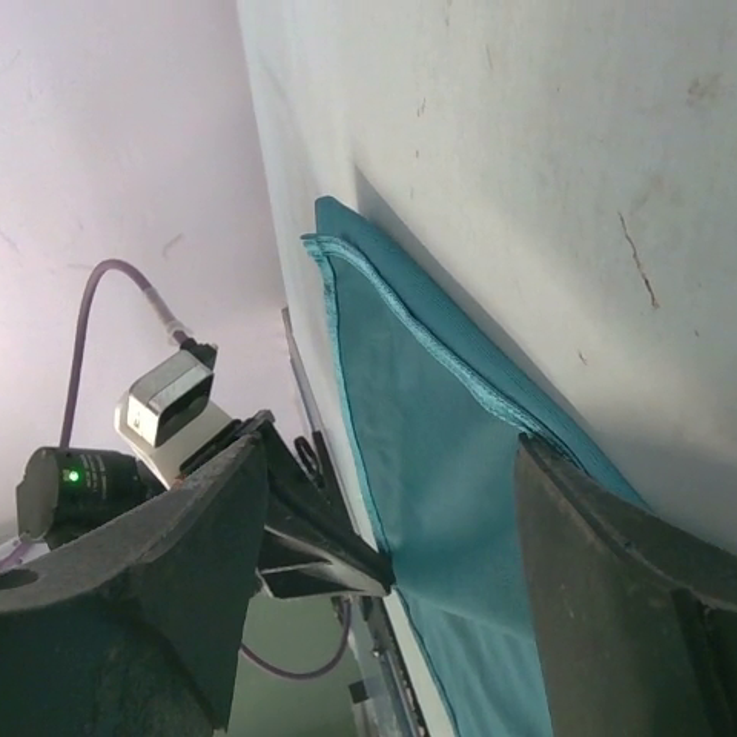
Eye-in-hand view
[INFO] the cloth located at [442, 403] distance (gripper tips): 5.1 cm
